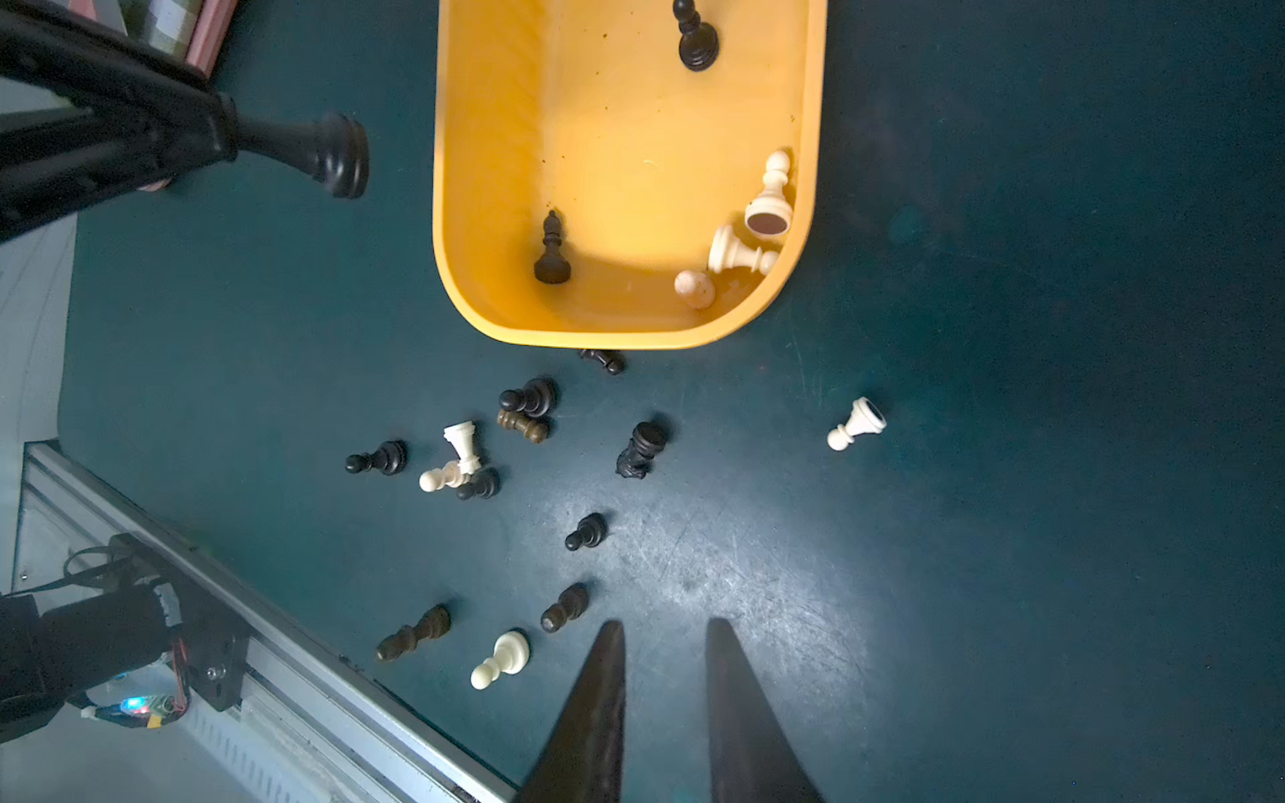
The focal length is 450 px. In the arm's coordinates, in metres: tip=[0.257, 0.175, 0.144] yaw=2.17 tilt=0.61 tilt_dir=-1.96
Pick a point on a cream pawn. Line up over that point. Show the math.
Cream pawn: at (858, 423)
Going straight down, the gripper lands at: (750, 516)
Error right in the image ≈ 0.049 m
Error up in the image ≈ 0.044 m
Image right, in the arm's axes = (cos(yaw), sin(yaw)) = (cos(2.17), sin(2.17)) = (-0.564, 0.826)
Image up, in the arm's axes = (-sin(yaw), cos(yaw)) = (-0.826, -0.564)
Move = error right · image right + error up · image up = 0.049 · (-0.564, 0.826) + 0.044 · (-0.826, -0.564) = (-0.064, 0.016) m
Target = tip + move = (0.257, 0.175) + (-0.064, 0.016) = (0.193, 0.191) m
Distance to move = √((-0.064)² + 0.016²) = 0.066 m
Lined up before moving (within 0.02 m)? 0.066 ≥ 0.02, so no
